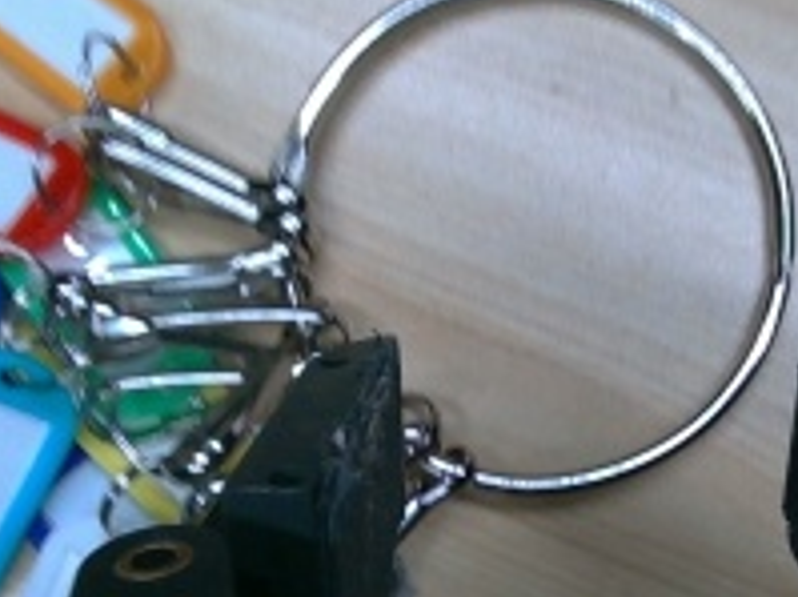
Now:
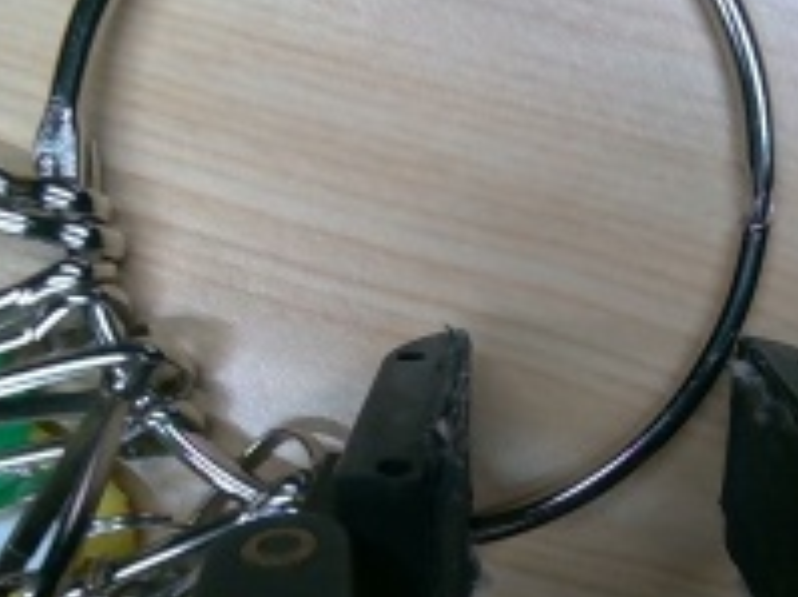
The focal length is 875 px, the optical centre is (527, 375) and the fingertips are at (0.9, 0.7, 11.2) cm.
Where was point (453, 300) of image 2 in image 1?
[549, 326]
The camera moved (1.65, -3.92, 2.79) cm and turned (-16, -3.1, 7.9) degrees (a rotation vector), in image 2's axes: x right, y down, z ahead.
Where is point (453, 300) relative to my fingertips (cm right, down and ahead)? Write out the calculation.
Same point in image 1: (549, 326)
Lens distortion: small
With the camera's turn undone = (549, 326) rotated by (16, 3.1, -7.9) degrees = (574, 64)
Shift in y = 64 - 300 = -236 px
Pixels from centre = 64 - 375 = -311 px
Depth = (focal length * move down - pixels from centre * move ahead) / shift = (875 * (-3.92) - (-311) * 2.79) / (-236) = (-3430 - (-867.69)) / (-236) = -2562.31 / (-236) = 10.9 cm
Right of the camera = (x - centre x) * depth / focal length = (453 - 527) * 10.9 / 875 = -0.9 cm
Down from the camera = (y - centre y) * depth / focal length = (300 - 375) * 10.9 / 875 = -0.9 cm
From the fingertips = (right, down, depth) - fingertips = (-0.9, -0.9, 10.9) - (0.9, 0.7, 11.2) = (-1.8, -1.6, -0.3) cm
Between the fingers? maybe
